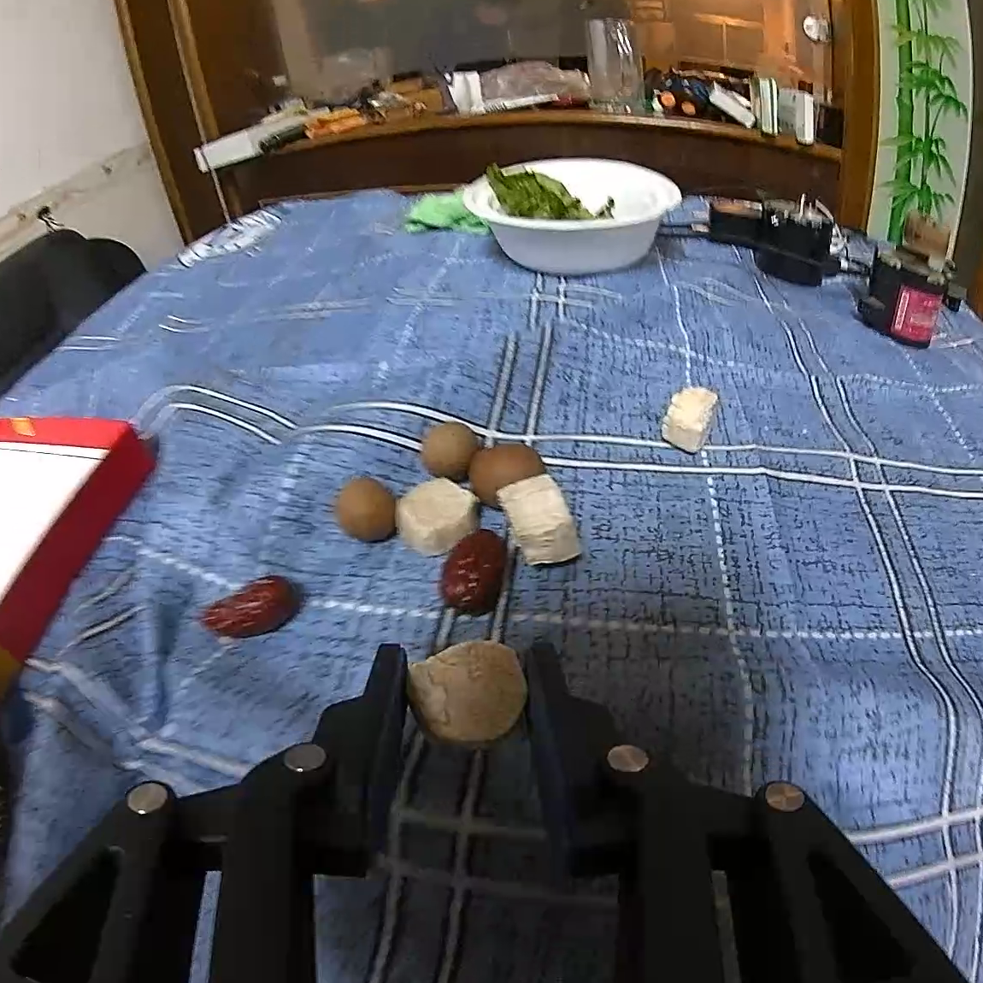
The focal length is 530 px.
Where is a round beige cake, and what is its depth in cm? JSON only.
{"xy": [467, 691], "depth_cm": 10.4}
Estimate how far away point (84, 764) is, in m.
0.112
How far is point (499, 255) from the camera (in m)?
0.333
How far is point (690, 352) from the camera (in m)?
0.224
